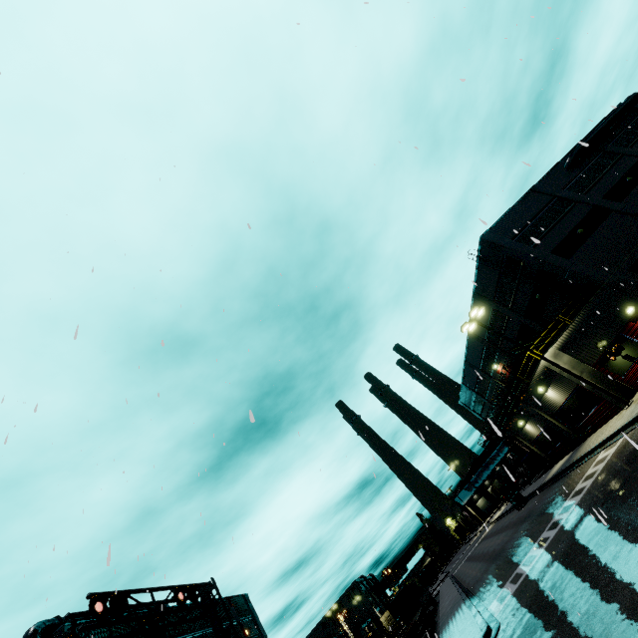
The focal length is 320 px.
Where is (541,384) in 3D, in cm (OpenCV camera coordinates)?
(1711, 501, 2450)

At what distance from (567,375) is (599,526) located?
13782 millimetres

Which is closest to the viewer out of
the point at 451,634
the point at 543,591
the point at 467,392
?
the point at 543,591

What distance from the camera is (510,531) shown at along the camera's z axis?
91.7 feet

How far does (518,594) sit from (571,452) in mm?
18925

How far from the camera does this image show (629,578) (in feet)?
22.0

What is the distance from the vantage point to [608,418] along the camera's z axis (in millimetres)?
21484

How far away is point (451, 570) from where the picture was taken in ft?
222

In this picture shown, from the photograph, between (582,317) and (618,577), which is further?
(582,317)

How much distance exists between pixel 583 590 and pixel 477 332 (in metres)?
35.8

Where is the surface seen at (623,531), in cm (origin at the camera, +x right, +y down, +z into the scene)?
(811, 567, 849)

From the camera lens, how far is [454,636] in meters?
16.4

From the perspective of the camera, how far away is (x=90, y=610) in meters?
9.66

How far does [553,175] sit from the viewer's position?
31.9 metres

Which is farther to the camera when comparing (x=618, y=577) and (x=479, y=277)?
(x=479, y=277)

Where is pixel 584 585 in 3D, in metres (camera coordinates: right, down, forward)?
(6.90, 6.93, 8.29)

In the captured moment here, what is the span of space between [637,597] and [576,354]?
19.4 m

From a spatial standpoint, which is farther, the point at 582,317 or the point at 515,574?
the point at 582,317

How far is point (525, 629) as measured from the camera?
969cm

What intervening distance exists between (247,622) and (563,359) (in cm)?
4185

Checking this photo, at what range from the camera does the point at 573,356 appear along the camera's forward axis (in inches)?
847

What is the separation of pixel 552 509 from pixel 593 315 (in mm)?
13468

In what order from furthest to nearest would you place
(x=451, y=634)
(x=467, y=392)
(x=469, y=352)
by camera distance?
(x=467, y=392), (x=469, y=352), (x=451, y=634)
